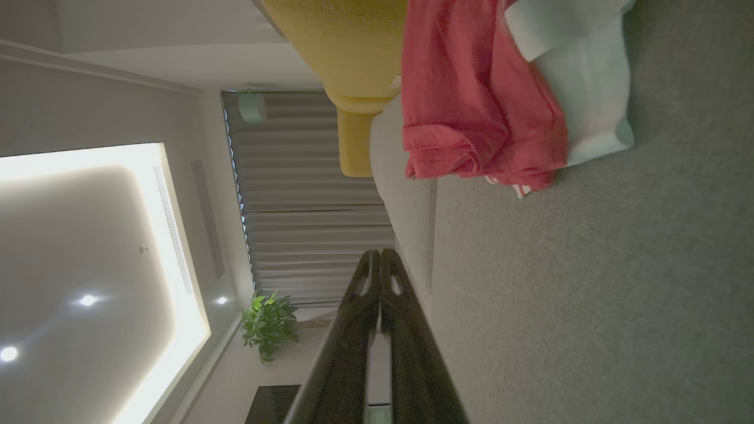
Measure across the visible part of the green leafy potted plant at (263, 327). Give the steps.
Actual span ~ 61.5 cm
Edge pixels: (243, 328), (294, 327)
Span in pixels = sqrt((294 - 243)**2 + (328 - 327)**2) = 51 px
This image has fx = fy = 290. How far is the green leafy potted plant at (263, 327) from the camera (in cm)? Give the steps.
Distance from the camera = focal length * actual span / span in pixels = 290 * 61.5 / 51 = 349.7 cm
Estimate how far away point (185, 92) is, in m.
3.163
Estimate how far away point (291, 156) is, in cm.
374.1
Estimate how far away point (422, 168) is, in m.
0.218
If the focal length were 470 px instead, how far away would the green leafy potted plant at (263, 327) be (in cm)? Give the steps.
Distance from the camera = focal length * actual span / span in pixels = 470 * 61.5 / 51 = 566.8 cm
